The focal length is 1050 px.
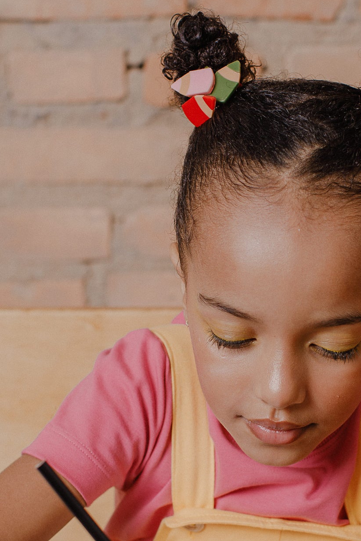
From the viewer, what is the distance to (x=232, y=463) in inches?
41.2

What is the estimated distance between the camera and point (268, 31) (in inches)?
57.8

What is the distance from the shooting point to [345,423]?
41.7 inches

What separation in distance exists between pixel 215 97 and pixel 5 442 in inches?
19.5

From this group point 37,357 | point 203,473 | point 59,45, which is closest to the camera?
point 203,473

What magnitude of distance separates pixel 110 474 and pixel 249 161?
335mm

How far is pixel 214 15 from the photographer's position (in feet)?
4.25

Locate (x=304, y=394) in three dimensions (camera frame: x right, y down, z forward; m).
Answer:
(0.10, 0.10, 0.85)

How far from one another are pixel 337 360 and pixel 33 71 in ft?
2.57

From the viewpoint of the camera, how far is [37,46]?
1484 millimetres

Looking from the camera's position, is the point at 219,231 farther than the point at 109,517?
No

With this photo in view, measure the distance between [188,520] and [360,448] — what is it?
0.66ft

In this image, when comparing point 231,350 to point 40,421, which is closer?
point 231,350

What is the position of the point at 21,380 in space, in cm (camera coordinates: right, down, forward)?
(-18, 13, 123)

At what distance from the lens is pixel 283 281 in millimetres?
834

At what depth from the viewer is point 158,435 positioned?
1062 millimetres

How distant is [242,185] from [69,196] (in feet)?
2.06

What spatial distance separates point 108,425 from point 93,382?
0.05 m

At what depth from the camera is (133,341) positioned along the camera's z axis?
42.7 inches

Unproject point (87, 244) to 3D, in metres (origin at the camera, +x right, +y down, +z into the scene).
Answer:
(-0.13, -0.04, 1.49)

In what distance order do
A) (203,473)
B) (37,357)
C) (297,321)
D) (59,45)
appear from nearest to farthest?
(297,321) → (203,473) → (37,357) → (59,45)

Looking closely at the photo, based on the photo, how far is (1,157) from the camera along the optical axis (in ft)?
4.88
